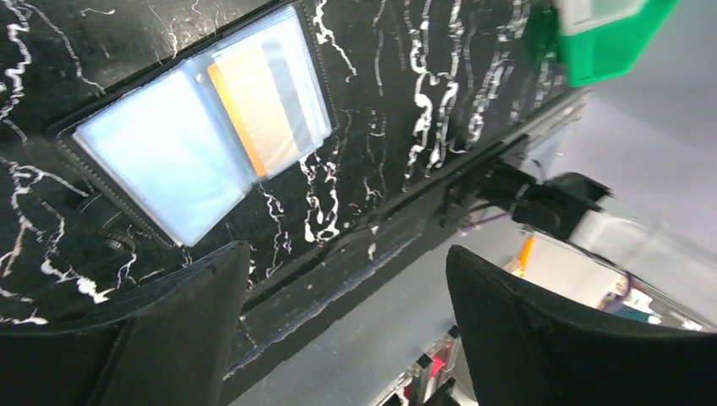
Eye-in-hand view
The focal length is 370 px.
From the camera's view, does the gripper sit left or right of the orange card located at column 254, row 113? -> right
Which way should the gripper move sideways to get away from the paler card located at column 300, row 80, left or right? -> right
